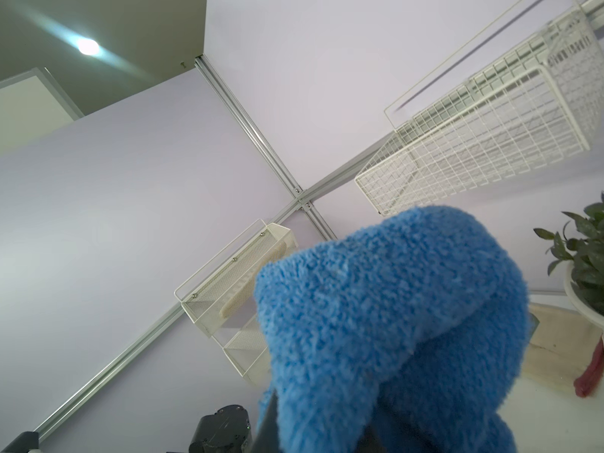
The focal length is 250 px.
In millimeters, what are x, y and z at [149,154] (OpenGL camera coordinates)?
(-445, 197, -761)

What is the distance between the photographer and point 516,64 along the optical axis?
0.991ft

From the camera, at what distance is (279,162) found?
2.929ft

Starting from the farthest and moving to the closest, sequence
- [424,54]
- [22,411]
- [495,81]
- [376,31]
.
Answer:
[22,411], [376,31], [424,54], [495,81]

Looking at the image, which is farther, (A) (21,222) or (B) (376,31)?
(A) (21,222)

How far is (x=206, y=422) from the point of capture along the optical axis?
33.7 cm

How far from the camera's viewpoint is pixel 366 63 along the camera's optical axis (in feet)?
1.539

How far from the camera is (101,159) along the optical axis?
28.06 inches

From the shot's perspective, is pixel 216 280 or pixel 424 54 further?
pixel 216 280

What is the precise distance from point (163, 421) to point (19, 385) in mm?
309

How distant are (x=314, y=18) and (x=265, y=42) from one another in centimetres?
17.4

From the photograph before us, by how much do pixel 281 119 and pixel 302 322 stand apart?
2.496 ft

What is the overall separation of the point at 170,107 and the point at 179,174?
20.7 centimetres

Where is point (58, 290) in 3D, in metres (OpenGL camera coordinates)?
(-0.580, -0.143, -0.634)

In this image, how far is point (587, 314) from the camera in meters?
0.264

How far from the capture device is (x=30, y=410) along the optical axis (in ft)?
1.918

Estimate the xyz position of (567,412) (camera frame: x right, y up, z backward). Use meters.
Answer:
(0.354, -0.231, -0.325)

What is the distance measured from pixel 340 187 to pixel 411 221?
27.57 inches

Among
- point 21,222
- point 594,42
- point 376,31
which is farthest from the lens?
point 21,222

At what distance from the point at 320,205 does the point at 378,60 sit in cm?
50.1

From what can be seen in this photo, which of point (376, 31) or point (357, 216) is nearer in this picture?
point (376, 31)

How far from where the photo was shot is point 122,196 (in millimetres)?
718

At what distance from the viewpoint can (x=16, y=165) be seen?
64.2 cm
